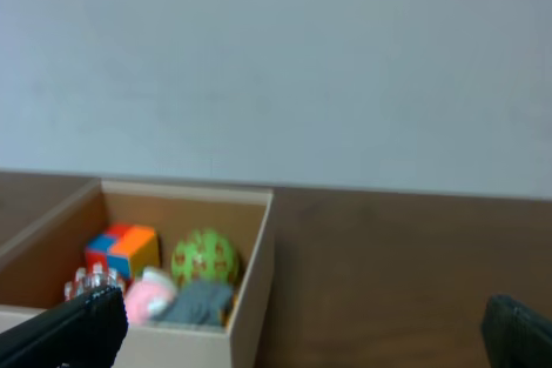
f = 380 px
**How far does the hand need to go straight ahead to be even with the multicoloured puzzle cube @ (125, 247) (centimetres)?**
Roughly 23.0 centimetres.

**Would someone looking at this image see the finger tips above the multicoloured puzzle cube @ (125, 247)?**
No.

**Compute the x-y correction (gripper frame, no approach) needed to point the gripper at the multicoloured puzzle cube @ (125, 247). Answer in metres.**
It's 0.169 metres to the left and 0.137 metres down in the gripper's frame.

